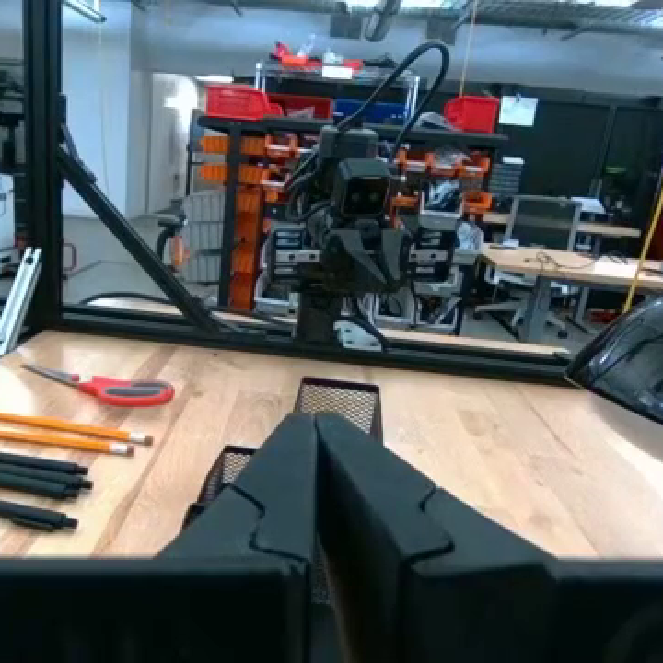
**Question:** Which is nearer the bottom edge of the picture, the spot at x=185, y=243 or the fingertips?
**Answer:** the fingertips

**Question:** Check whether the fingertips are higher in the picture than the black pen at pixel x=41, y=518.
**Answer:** yes

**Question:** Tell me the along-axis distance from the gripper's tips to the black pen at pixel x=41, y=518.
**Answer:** 22.4 cm

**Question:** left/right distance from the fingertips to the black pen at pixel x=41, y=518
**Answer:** 14.8 cm to the left

